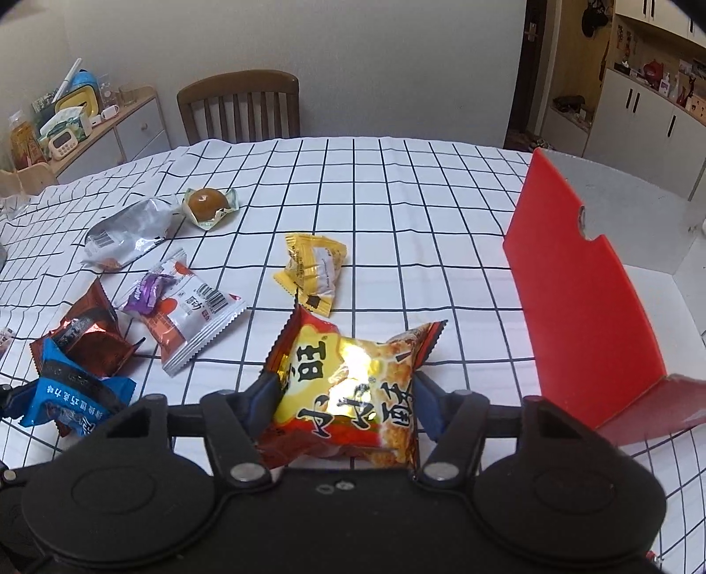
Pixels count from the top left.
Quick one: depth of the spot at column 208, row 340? Its depth is about 0.219 metres.
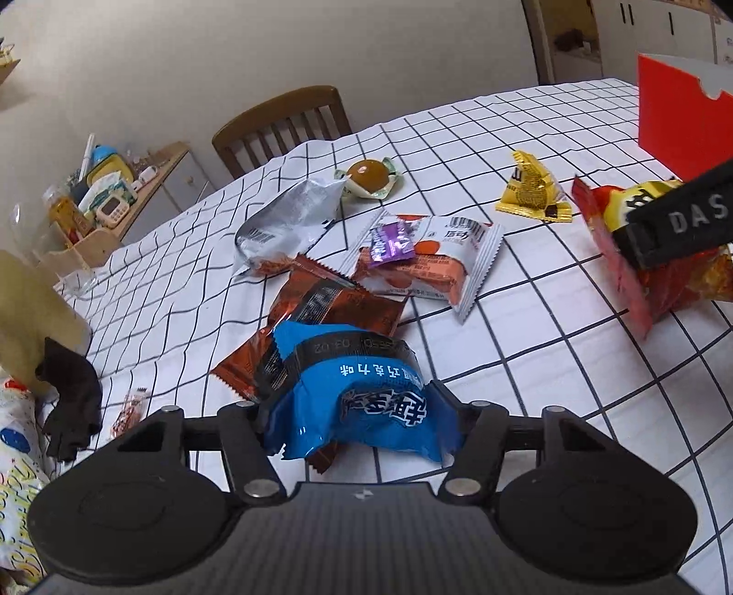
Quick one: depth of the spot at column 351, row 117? Its depth is about 1.022 metres.
